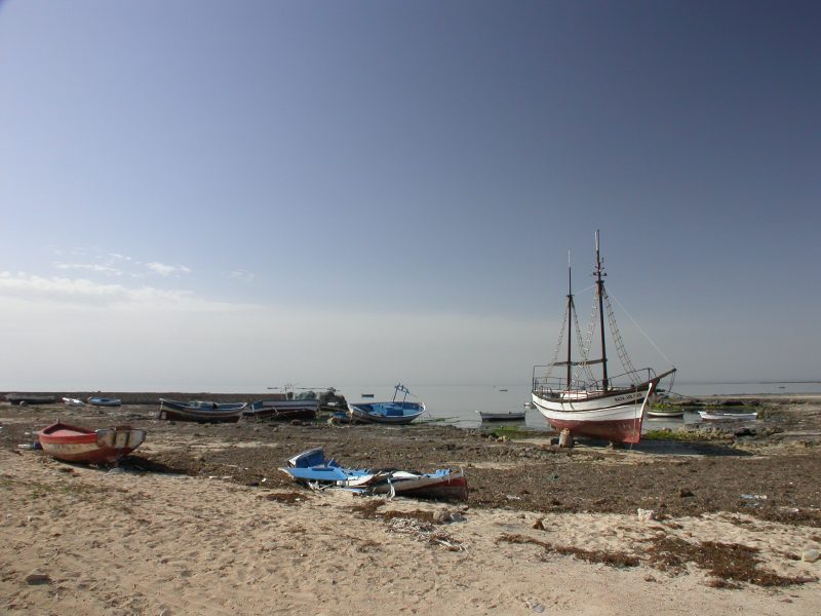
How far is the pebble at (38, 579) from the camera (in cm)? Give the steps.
Edges: (25, 580), (50, 578)
True span ≈ 22.2 cm
Span in pixels = √((50 - 25)² + (580 - 578)²) = 25 px
Focal length ≈ 900 px
Depth = focal length · true span / span in pixels = 900 · 22.2 / 25 = 799.2 cm
